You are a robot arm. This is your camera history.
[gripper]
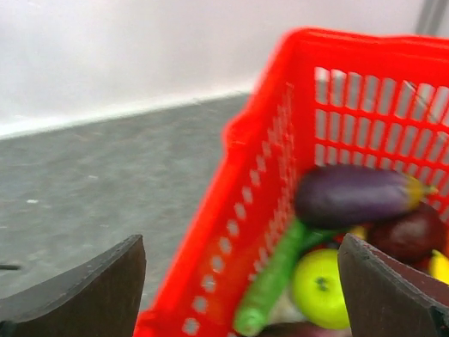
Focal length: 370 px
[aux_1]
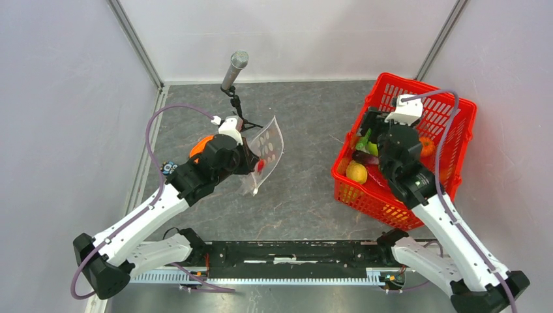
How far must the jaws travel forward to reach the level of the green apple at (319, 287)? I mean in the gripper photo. 7.1 centimeters
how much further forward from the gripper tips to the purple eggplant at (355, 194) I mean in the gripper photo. 16.9 centimeters
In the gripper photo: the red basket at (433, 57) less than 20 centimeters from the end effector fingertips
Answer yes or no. no
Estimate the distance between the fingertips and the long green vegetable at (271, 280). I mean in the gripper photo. 20.9 centimeters
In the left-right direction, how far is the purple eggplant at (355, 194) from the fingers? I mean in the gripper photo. right by 11.7 centimeters
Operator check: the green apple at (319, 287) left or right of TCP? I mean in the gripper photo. right
